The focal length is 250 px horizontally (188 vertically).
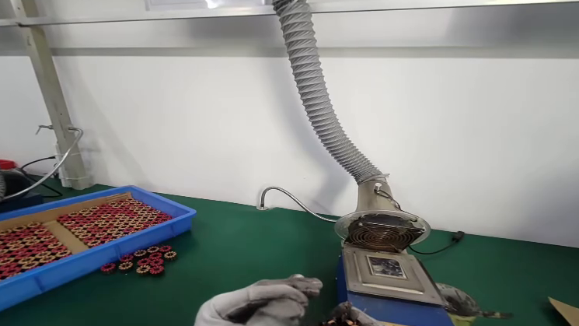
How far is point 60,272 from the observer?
1.391ft

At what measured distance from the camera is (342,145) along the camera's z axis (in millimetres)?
636

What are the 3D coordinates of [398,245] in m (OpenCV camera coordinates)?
(0.222, 0.226, 0.507)

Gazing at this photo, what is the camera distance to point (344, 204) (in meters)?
0.85

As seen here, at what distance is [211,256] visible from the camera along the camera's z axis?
0.57 meters

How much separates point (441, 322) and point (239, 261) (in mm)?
394

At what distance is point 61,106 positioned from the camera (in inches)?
32.31

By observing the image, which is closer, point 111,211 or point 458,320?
point 458,320

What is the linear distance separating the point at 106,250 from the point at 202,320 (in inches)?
19.05

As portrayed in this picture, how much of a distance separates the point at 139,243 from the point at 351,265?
18.96 inches

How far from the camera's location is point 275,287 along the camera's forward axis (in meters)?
0.16

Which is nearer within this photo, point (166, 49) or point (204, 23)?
point (204, 23)

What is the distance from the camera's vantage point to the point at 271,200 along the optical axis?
0.89 metres

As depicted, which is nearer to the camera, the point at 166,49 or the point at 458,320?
the point at 458,320

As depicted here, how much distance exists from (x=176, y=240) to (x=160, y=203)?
20.3cm

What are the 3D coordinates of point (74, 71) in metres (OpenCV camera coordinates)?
(-0.764, -0.429, 0.860)

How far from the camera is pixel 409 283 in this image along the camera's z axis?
0.40m

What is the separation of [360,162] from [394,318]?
423 mm

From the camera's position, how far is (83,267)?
1.495 ft

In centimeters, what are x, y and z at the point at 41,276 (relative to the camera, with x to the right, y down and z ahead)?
(-44.9, 27.4, 40.5)

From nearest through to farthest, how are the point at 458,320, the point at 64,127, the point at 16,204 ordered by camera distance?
the point at 458,320
the point at 16,204
the point at 64,127

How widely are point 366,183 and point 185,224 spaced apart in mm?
501

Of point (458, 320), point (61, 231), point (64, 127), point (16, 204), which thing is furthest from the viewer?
point (64, 127)
